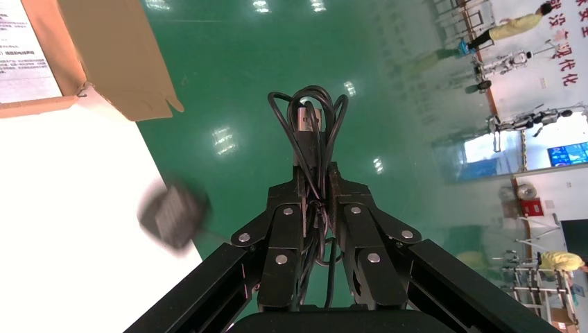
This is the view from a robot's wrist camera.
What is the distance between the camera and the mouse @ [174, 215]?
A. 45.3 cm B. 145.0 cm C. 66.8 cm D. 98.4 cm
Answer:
A
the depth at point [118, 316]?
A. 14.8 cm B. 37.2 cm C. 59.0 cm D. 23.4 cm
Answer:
B
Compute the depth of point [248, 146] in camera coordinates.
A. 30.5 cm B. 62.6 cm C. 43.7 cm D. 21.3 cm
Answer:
B
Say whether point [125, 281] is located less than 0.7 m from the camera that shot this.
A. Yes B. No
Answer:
A
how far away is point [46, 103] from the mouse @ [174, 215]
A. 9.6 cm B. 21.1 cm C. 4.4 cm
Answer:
B
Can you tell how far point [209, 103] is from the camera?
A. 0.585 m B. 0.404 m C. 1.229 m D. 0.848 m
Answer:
A
